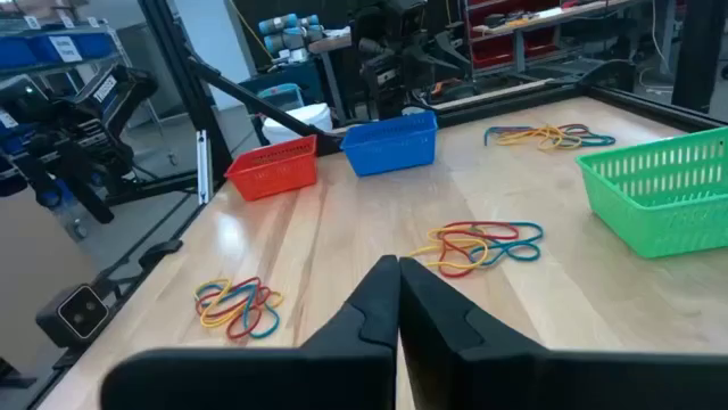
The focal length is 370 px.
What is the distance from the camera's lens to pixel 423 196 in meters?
0.49

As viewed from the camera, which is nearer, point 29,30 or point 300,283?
point 300,283

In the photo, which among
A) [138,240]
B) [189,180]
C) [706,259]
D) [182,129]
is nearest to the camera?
[706,259]

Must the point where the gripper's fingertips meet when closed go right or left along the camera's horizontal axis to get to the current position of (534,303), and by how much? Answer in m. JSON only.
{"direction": "right", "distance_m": 0.121}

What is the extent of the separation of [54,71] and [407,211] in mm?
3660

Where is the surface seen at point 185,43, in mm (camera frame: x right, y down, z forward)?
(-325, -293, 662)

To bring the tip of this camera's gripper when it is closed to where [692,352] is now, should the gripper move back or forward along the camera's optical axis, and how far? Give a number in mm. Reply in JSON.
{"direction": "forward", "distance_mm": 117}

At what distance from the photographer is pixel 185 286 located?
0.43 meters

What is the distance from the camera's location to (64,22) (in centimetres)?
307.3

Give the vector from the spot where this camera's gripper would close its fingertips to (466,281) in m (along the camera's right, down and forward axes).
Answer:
(0.079, 0.048, 0.219)

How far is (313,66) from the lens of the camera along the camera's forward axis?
103.10 inches

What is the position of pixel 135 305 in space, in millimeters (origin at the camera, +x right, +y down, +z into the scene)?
(-266, 115, 424)

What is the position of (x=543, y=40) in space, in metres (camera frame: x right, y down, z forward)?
(1.570, -1.474, 3.255)

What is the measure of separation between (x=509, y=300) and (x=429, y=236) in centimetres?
12.4

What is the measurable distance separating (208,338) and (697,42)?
6.813 feet

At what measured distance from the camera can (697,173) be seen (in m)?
0.35

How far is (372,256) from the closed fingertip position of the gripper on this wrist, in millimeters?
290

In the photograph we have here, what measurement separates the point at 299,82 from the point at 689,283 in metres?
2.67

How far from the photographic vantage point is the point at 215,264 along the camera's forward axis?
1.516 feet

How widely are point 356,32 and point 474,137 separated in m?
0.26

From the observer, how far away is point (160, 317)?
0.39 meters

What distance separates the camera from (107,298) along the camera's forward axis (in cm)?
45.8

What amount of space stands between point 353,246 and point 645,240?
271 millimetres

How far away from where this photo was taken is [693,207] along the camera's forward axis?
0.26 m

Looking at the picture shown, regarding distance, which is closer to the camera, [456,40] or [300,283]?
[300,283]

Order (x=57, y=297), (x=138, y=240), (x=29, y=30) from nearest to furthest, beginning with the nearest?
(x=57, y=297)
(x=138, y=240)
(x=29, y=30)

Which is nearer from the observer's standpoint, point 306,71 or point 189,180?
point 189,180
